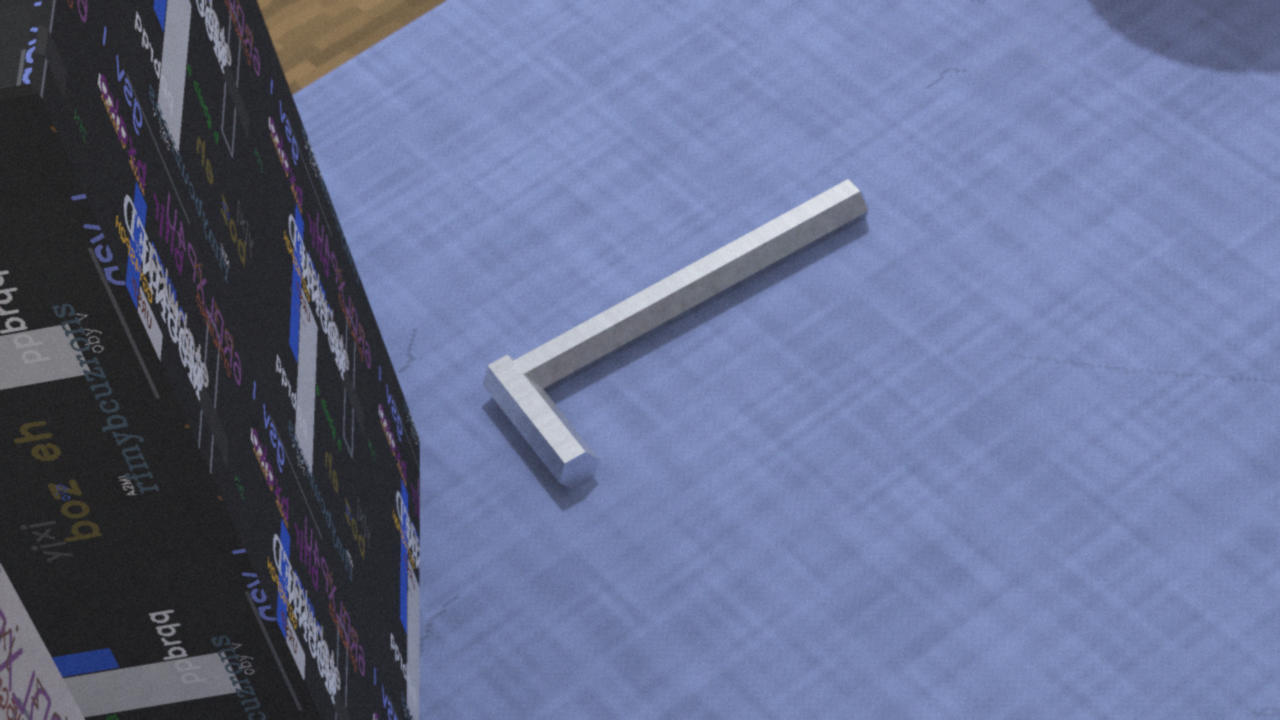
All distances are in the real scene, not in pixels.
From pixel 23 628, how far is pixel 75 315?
0.073 meters

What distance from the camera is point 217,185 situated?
1.205 ft

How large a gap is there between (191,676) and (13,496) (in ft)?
0.121

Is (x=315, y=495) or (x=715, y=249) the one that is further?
(x=715, y=249)

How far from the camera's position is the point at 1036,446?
0.445 meters

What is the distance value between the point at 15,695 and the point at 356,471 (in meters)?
0.168

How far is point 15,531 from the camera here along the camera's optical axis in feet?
1.135

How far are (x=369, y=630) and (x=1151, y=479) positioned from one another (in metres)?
0.114

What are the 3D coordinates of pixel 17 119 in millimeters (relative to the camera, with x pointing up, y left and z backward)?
(24, 62, -303)

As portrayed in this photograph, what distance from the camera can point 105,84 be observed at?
325 mm

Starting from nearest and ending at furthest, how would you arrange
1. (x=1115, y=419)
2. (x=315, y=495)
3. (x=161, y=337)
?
(x=161, y=337)
(x=315, y=495)
(x=1115, y=419)

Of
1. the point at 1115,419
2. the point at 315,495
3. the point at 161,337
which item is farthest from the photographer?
the point at 1115,419

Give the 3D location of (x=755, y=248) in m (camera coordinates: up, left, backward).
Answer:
(0.017, -0.018, -0.477)

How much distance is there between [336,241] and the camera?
0.432 metres

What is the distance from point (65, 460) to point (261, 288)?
5.0 centimetres

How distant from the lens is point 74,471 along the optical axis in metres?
0.339

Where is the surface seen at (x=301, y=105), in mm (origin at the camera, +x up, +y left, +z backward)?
(44, 59, -533)

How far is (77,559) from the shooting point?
0.350 meters

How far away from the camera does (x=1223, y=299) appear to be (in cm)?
45.8

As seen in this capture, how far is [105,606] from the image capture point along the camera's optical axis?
35.6cm

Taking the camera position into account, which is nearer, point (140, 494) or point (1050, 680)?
point (140, 494)

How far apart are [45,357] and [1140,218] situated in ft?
0.672
